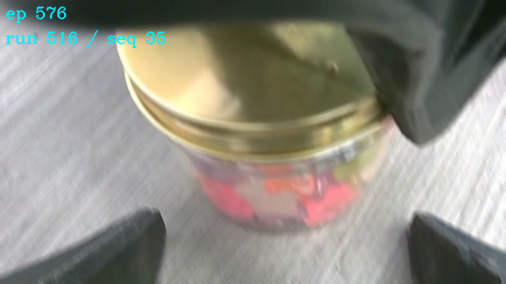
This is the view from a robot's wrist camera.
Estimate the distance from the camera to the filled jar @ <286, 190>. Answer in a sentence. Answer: The depth of the filled jar @ <286, 190> is 11.8 cm.
